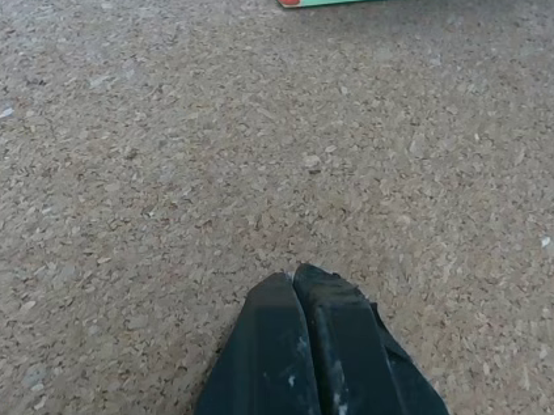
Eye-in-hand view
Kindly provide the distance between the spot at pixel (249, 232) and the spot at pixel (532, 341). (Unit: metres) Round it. 0.06 metres.
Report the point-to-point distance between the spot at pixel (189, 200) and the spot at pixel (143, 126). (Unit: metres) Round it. 0.03 metres.
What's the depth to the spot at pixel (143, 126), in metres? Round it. 0.13 metres.
